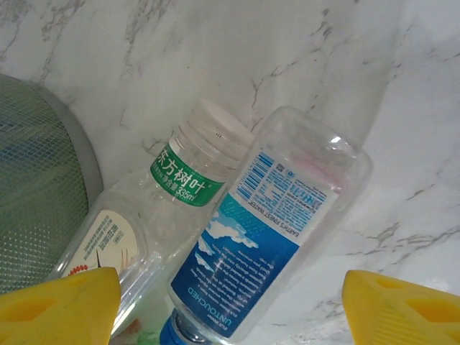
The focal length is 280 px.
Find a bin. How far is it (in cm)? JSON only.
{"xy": [36, 165], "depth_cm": 18.3}
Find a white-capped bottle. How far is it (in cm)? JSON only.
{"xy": [166, 202], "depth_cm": 14.7}
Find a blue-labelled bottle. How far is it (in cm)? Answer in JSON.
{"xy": [266, 223], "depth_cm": 12.4}
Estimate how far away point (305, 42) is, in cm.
15.9
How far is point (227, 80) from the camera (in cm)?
17.9
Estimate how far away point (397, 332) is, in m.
0.065
